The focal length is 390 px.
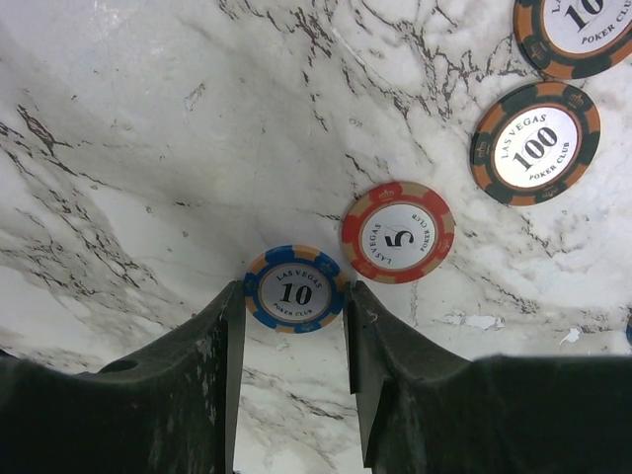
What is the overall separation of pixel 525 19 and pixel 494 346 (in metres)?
0.124

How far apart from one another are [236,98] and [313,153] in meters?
0.029

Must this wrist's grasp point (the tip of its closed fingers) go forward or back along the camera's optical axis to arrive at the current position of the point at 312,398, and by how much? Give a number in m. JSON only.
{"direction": "forward", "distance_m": 0.032}

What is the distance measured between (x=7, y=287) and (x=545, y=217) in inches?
8.14

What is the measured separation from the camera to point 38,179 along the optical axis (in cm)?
13.0

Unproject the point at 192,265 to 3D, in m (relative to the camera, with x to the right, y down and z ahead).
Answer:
(-0.048, 0.010, 0.146)

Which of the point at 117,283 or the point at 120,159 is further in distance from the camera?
the point at 117,283

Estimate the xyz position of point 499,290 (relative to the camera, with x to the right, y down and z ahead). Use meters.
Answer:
(0.071, 0.020, 0.152)

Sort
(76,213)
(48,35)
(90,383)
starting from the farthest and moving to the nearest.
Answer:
(76,213) > (48,35) > (90,383)

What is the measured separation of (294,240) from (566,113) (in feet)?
0.319

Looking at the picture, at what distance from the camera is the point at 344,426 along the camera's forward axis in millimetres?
191

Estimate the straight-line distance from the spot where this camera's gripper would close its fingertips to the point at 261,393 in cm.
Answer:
6.4

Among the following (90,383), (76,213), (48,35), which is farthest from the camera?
(76,213)

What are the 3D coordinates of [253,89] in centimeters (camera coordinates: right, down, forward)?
(-2.0, -4.6, 11.7)

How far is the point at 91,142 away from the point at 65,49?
0.027 metres

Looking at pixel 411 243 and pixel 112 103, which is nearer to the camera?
pixel 112 103

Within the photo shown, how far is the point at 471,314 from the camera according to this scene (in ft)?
0.518

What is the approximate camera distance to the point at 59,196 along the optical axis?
0.133m

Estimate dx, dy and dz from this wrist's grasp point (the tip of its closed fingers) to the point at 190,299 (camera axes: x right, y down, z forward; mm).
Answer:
(-46, 4, 5)

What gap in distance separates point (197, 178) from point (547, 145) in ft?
0.380

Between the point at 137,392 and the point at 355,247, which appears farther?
the point at 355,247

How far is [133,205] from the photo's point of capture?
135 mm

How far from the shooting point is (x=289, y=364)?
171mm

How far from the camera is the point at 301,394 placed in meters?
0.180

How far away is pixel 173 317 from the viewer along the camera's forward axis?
158 mm

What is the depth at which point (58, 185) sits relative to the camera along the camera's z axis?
5.17 inches

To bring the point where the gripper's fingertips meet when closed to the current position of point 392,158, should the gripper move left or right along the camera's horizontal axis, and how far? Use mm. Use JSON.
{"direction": "right", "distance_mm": 30}
